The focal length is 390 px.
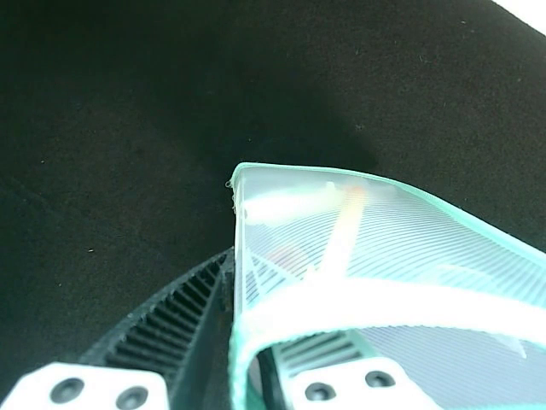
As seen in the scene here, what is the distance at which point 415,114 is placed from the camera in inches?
7.87

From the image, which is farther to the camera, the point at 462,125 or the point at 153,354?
the point at 462,125

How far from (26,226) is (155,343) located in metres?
0.14

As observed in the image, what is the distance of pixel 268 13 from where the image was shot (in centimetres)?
18.2

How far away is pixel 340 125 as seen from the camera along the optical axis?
0.648 ft

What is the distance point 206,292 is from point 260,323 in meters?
0.03

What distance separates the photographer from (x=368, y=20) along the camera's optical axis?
0.19m

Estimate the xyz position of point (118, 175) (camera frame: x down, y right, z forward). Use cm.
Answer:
(-1.2, -7.3, 19.4)

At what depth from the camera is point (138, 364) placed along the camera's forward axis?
84 millimetres

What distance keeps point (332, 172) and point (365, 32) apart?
0.07 meters

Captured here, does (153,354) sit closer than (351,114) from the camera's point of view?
Yes

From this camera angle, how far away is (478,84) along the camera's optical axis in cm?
19.9

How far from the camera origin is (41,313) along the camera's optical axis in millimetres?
209

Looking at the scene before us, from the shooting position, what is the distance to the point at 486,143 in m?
0.21

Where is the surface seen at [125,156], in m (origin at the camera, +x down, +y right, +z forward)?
(-0.021, -0.068, 0.192)

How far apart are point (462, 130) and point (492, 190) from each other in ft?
0.13

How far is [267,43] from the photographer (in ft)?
0.61

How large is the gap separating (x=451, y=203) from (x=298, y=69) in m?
0.11

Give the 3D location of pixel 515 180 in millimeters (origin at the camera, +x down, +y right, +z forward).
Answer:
(-10, 138, 214)

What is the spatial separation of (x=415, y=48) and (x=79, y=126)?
0.17m

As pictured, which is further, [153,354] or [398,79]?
[398,79]
